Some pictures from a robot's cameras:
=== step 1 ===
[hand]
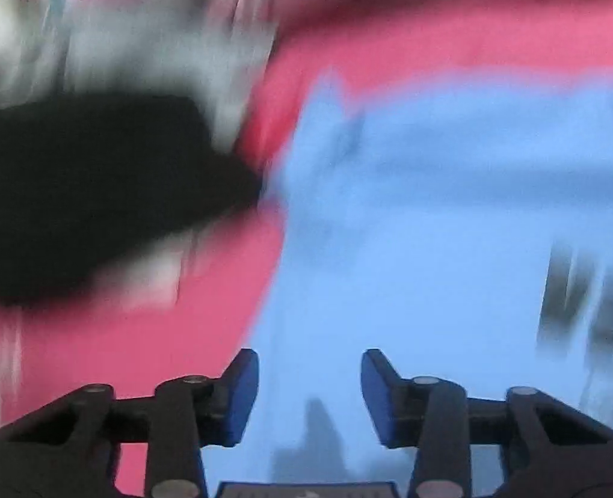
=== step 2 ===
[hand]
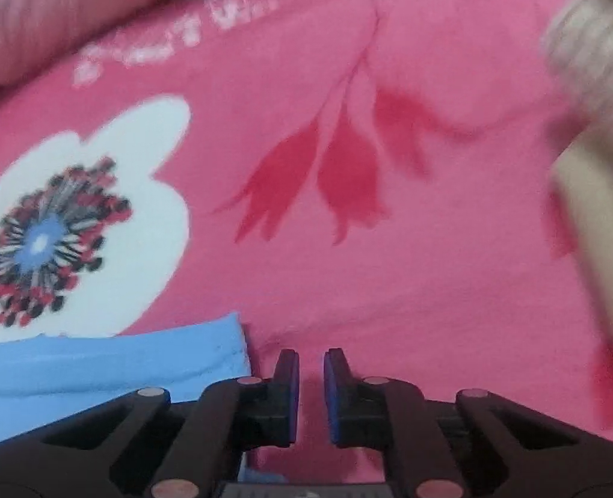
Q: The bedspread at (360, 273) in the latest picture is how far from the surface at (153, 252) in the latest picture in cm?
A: 11.9
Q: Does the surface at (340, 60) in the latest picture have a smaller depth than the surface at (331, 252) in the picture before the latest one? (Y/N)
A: N.
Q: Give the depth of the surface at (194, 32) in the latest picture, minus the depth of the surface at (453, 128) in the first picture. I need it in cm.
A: 17.8
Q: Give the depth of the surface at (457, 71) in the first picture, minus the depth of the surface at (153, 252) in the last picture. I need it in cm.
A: -4.3
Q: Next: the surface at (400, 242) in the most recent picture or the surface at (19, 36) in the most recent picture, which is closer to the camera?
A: surface at (400, 242) in the most recent picture
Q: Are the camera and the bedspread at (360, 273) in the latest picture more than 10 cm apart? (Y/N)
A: Y.
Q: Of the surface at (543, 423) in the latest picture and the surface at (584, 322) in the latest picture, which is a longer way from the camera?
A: surface at (584, 322) in the latest picture
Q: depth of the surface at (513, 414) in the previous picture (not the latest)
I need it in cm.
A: 7.6
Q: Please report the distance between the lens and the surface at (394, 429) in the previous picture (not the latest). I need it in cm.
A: 8.7
